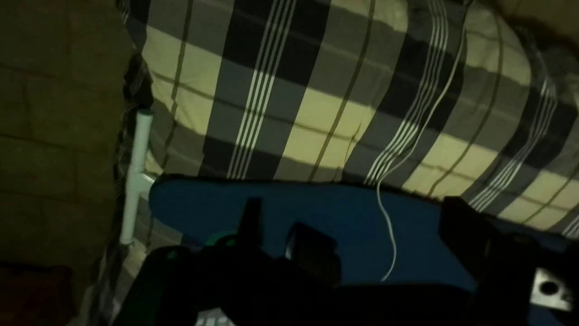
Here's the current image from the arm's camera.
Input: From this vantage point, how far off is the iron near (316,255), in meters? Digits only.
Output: 0.697
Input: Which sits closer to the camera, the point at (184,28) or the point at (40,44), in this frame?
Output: point at (184,28)
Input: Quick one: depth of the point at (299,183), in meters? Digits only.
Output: 0.721
